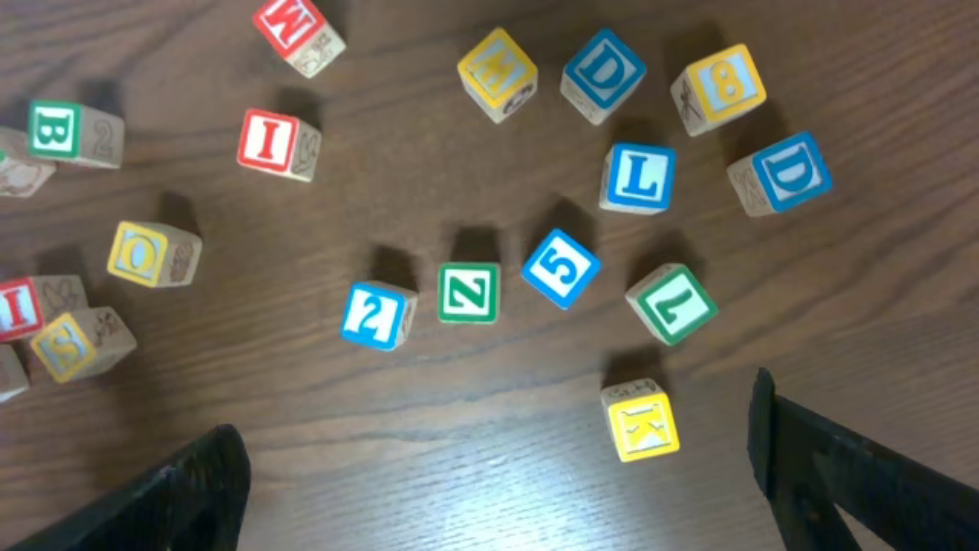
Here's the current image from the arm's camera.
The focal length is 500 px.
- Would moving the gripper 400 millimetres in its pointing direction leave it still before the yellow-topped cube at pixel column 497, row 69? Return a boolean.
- False
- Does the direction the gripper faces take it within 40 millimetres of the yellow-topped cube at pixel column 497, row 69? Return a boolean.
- False
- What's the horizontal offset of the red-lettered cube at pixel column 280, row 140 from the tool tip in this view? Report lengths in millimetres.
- Left by 108 millimetres
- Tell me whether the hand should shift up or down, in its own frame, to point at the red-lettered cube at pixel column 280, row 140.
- Up
